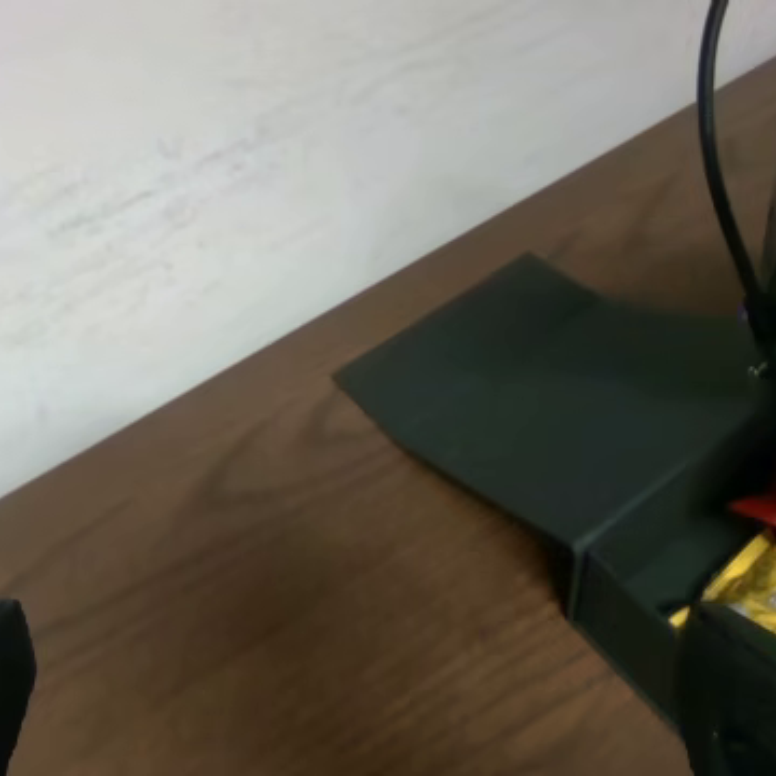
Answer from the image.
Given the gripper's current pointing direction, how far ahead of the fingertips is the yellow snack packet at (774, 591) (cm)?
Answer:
19.6
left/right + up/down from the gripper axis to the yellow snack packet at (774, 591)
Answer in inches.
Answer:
right 8.4, then down 6.7
